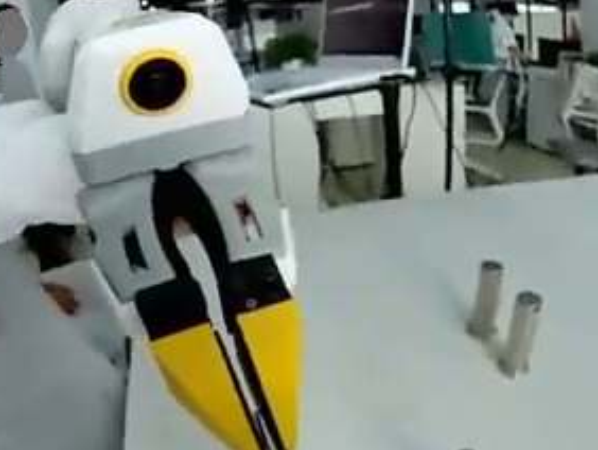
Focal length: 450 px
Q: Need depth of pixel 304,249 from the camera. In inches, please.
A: 20.9 in
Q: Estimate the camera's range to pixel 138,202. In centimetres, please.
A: 17.2 cm
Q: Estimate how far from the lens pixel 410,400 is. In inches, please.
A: 11.5 in
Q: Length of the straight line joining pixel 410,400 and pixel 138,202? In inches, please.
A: 9.0 in
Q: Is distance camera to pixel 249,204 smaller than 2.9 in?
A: No
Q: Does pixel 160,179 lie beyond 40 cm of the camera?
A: No
